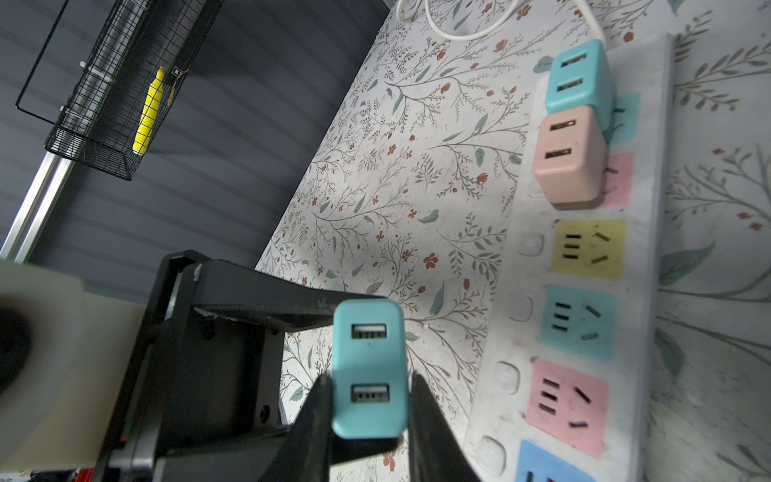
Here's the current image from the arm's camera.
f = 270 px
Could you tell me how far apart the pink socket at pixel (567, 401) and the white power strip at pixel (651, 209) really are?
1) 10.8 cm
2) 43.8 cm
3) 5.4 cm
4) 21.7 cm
1)

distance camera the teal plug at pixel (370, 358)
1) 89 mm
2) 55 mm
1)

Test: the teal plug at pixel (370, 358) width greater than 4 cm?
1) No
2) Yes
1)

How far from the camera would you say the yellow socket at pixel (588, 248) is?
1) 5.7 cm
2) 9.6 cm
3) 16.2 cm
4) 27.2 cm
3)

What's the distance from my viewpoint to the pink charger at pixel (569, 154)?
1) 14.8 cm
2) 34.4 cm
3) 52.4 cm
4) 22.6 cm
1)

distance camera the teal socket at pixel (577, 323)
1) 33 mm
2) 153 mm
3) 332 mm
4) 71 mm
2)

